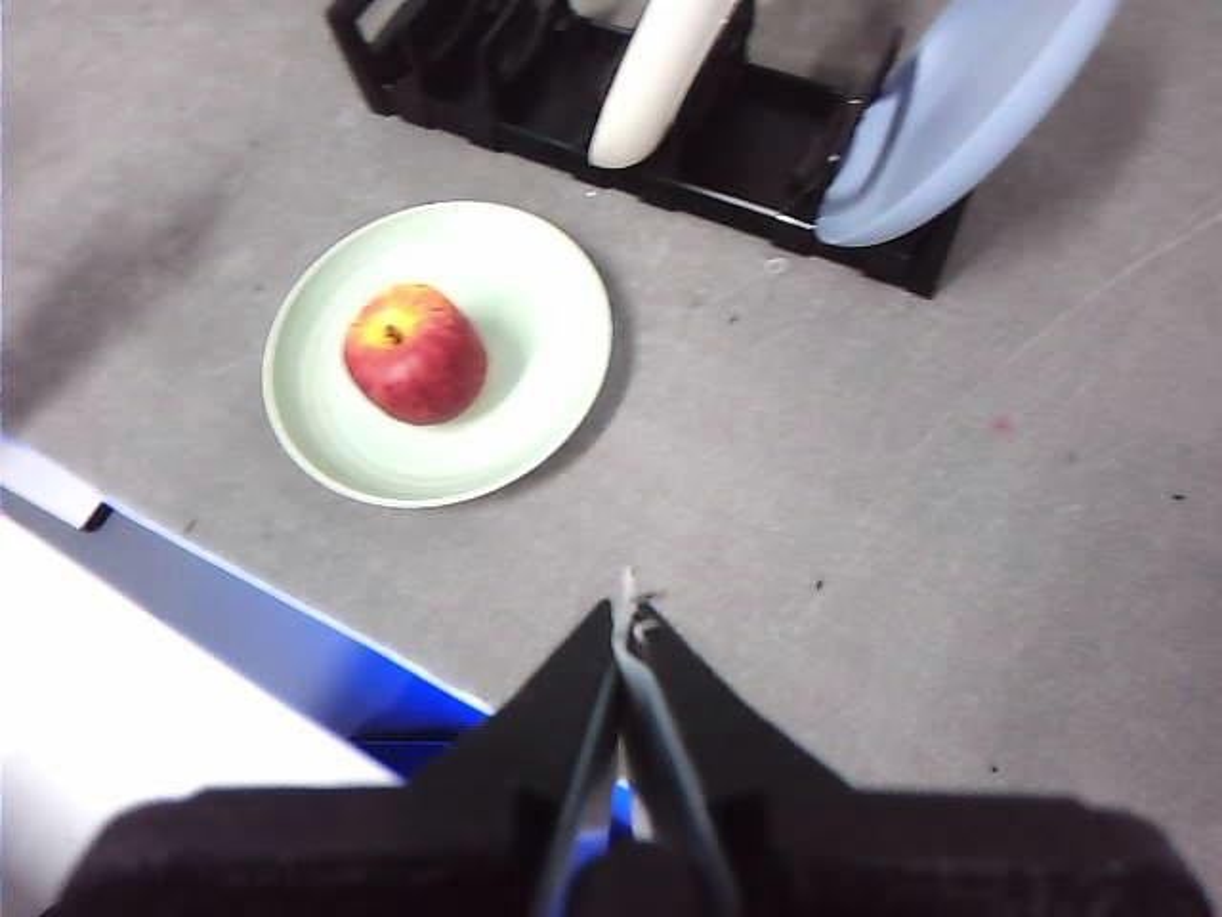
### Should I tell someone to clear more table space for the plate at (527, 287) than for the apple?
yes

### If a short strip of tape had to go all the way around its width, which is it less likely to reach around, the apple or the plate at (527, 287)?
the plate

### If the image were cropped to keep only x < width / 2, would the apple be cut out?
no

